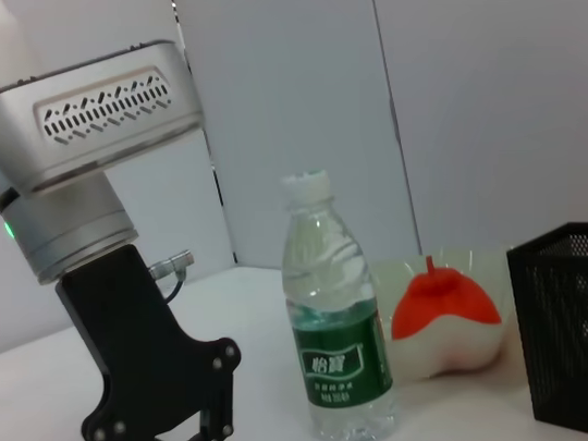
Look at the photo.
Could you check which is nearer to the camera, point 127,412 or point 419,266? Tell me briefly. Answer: In the comparison between point 127,412 and point 419,266, the closer to the camera is point 127,412.
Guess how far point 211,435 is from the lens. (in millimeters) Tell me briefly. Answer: From where the picture was taken, point 211,435 is about 352 mm away.
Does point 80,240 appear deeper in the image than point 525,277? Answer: no
